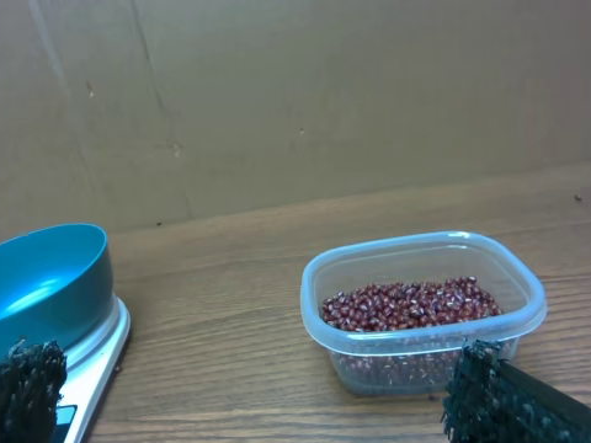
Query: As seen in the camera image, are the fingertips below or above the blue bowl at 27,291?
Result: Below
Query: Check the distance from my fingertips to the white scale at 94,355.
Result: Roughly 31.3 cm
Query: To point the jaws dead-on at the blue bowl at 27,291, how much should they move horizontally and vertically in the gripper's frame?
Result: 25.4 cm left; 17.7 cm down
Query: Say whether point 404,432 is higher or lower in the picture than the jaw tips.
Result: Lower
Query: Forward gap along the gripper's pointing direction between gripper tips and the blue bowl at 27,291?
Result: Roughly 28.4 cm
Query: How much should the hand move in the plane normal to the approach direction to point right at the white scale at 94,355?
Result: 15.1 cm left; 18.7 cm down
